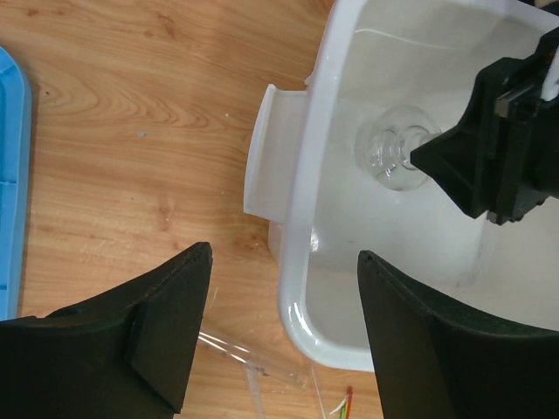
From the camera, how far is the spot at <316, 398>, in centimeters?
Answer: about 38.3cm
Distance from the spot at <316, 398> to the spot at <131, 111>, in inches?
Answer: about 14.2in
